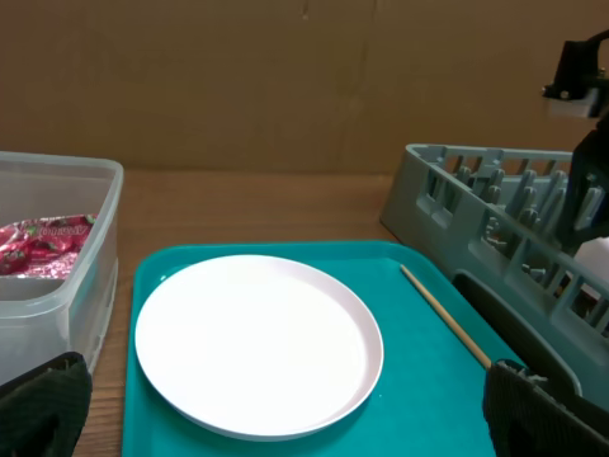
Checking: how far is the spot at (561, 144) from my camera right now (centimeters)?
79.7
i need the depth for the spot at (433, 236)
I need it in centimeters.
46.7
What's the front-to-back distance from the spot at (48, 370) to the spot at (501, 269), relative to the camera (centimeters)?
30.7
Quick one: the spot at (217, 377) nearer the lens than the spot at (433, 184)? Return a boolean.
true
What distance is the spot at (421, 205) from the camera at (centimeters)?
48.9
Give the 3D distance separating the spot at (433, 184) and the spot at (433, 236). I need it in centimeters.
6.1
